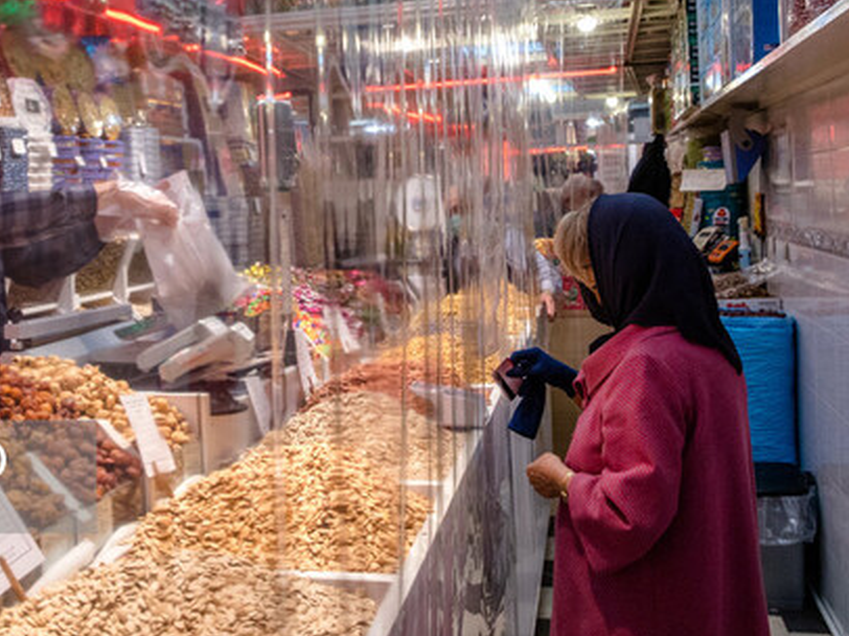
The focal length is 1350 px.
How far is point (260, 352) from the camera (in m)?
3.723
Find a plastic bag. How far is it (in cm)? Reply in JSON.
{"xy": [189, 260], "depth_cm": 333.9}
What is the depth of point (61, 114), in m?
3.078
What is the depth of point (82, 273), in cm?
331.1
